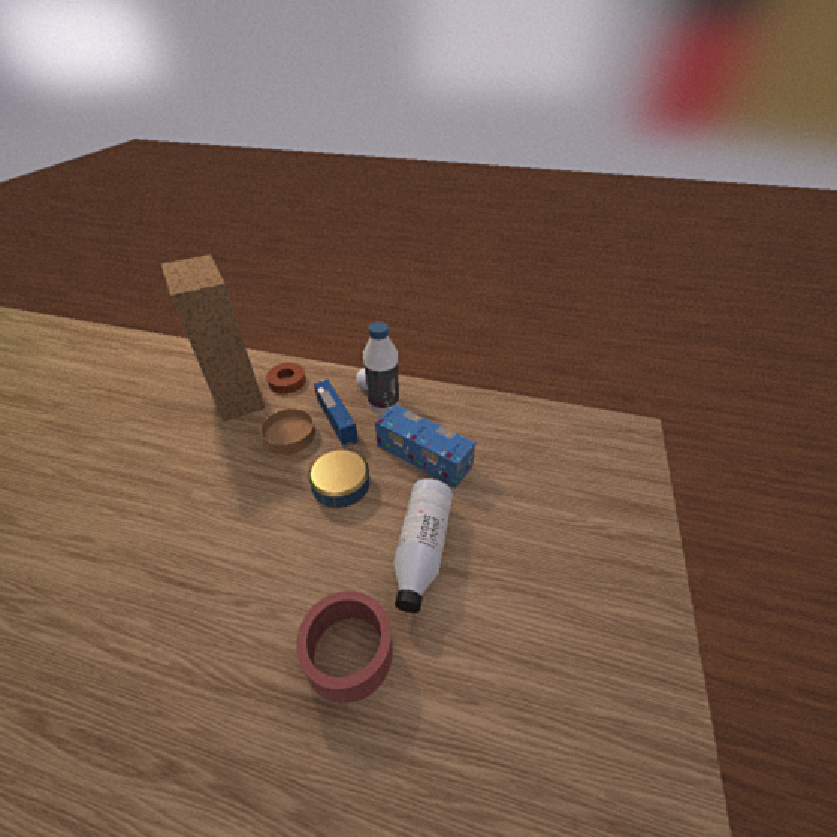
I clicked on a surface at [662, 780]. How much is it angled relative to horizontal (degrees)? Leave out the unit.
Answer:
0
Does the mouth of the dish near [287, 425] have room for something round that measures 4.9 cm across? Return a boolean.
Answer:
true
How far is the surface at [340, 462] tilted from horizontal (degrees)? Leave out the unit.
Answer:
0
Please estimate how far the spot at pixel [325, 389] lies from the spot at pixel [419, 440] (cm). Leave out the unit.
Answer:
20.5
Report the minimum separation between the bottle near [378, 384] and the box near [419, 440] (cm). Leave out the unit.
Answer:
3.8
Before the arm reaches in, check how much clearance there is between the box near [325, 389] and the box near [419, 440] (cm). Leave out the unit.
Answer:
3.1
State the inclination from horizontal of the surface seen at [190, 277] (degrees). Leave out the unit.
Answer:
0
